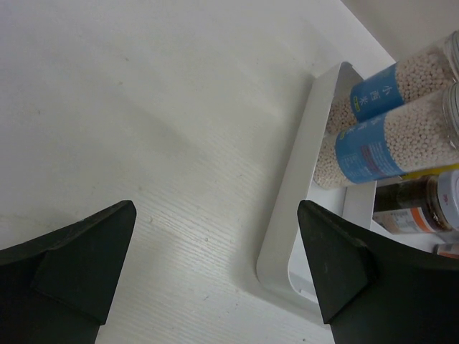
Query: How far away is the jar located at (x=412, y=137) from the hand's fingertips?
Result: 173 mm
